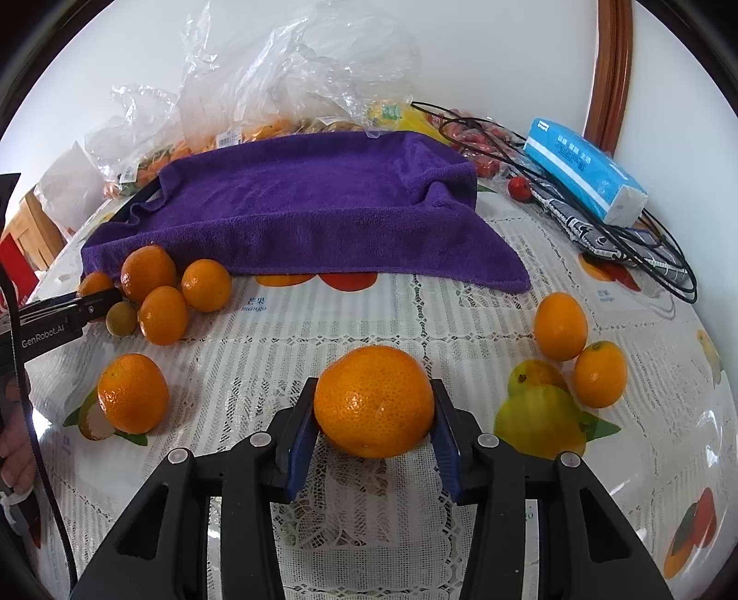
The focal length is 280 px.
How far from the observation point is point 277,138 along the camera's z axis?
28.5cm

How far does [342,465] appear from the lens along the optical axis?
0.334ft

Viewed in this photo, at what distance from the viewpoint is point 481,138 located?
29.1 centimetres

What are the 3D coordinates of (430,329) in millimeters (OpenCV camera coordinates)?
(30, 8, 150)

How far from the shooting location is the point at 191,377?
0.128 meters

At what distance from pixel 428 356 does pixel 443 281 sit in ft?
0.183

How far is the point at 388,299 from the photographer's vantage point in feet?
0.536

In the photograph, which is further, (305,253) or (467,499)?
(305,253)

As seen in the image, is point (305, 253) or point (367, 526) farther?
point (305, 253)

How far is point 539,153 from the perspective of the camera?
10.66 inches

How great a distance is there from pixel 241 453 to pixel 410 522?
0.221 feet

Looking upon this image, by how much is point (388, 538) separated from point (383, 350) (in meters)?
0.074

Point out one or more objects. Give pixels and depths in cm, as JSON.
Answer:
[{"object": "fruit-print tablecloth", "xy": [369, 314], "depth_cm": 15.7}, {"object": "blue tissue pack", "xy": [586, 171], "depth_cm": 21.3}, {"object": "red fruit", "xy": [520, 187], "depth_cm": 24.8}]

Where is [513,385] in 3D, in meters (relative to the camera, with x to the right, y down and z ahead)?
(0.070, 0.036, 0.127)

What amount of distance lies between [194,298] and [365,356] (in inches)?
4.40

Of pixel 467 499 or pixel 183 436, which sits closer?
pixel 467 499

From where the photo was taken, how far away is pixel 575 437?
0.340ft

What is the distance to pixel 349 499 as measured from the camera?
92 millimetres
